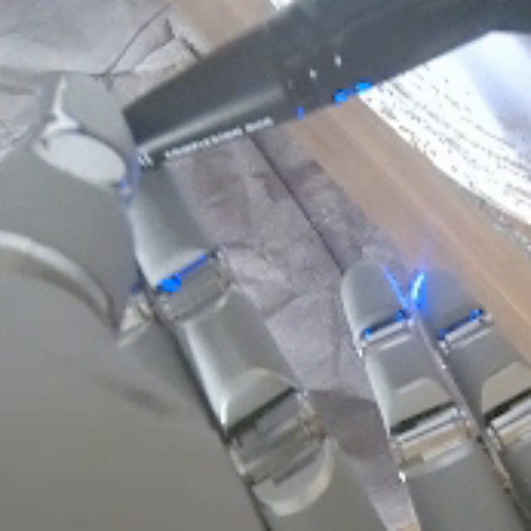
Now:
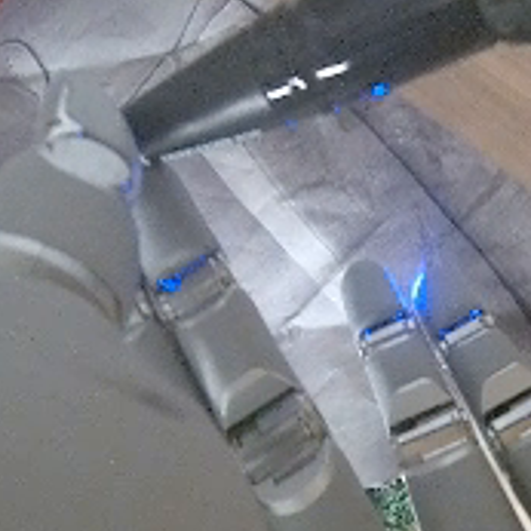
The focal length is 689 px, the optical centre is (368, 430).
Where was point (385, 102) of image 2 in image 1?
[315, 181]
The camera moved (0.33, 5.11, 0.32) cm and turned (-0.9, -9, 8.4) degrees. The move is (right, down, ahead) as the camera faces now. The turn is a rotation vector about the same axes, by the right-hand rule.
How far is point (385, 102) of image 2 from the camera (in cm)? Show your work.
In image 1: (315, 181)
Lens distortion: small, but non-square pixels can throw off triangulation
Depth ≈ 56.3 cm
